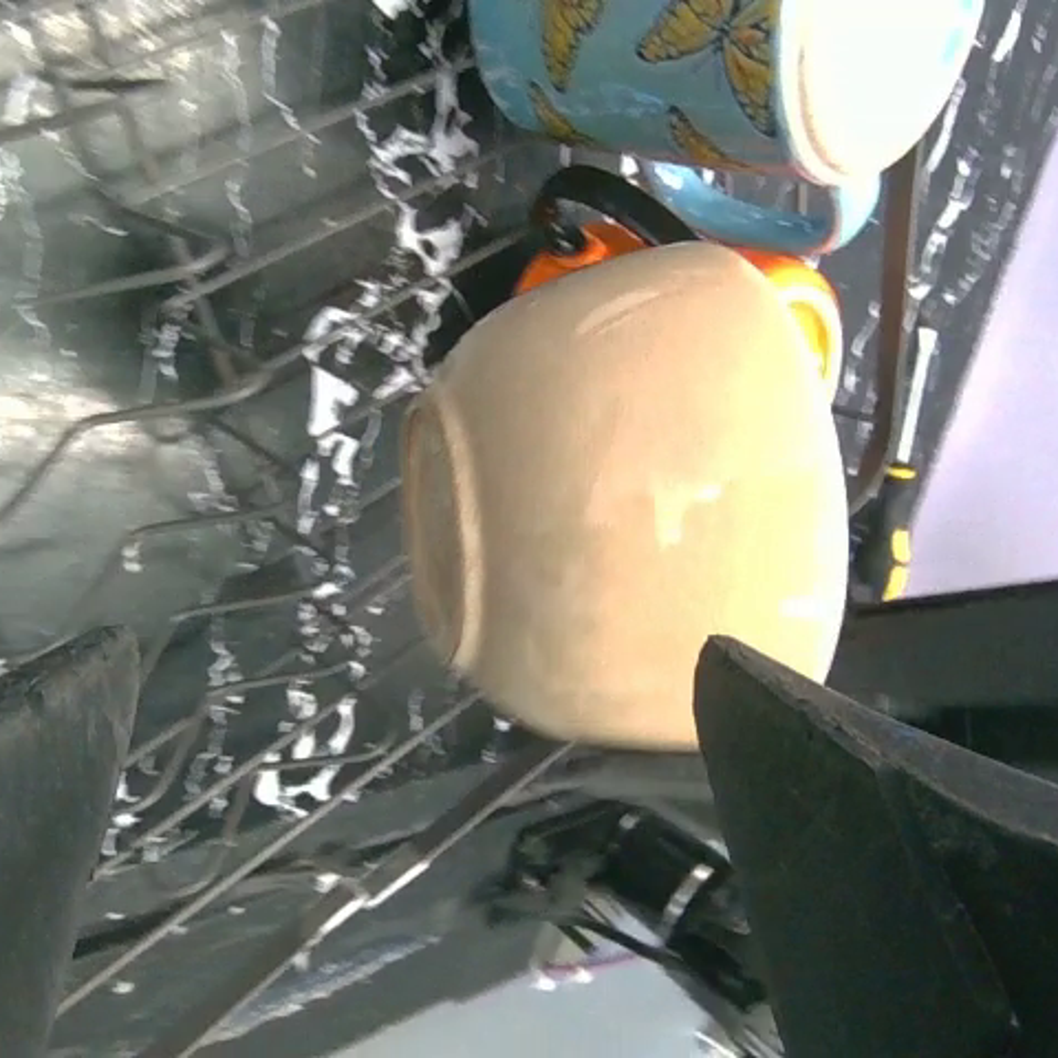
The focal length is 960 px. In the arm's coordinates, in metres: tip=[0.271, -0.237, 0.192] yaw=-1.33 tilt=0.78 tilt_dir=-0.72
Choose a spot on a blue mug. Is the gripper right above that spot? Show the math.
Blue mug: pixel (763, 87)
Where the gripper would land: (27, 384)
Error right in the picture ~ 0.135 m
Error up in the picture ~ 0.078 m
Picture right, in the arm's axes = (cos(yaw), sin(yaw)) = (cos(-1.33), sin(-1.33)) = (0.238, -0.971)
Picture up, in the arm's axes = (-sin(yaw), cos(yaw)) = (0.971, 0.238)
Move = error right * picture right + error up * picture up = 0.135 * (0.238, -0.971) + 0.078 * (0.971, 0.238) = (0.108, -0.113) m
Target = tip + move = (0.271, -0.237) + (0.108, -0.113) = (0.379, -0.350) m
Distance to move = sqrt(0.108**2 + (-0.113)**2) = 0.156 m
Lined up (within 0.02 m)? 0.156 >= 0.02, so no
